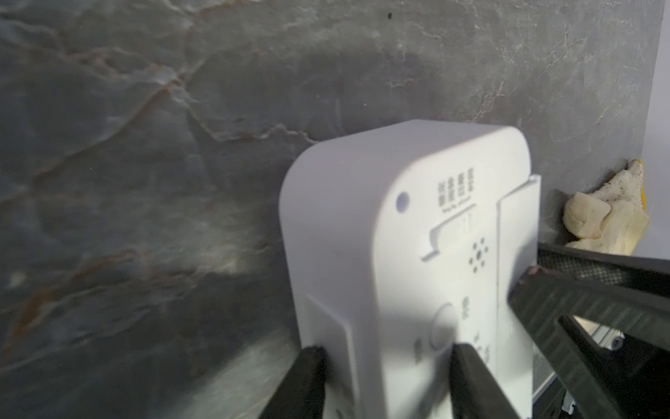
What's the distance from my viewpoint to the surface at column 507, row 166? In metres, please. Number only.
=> 0.099
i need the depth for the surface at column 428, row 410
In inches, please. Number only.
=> 3.8
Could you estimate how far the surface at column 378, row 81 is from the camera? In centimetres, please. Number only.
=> 11.8
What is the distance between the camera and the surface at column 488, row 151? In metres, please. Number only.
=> 0.092
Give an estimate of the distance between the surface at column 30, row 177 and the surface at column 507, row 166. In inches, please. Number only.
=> 4.6
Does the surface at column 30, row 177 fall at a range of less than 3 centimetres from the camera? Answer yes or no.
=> No
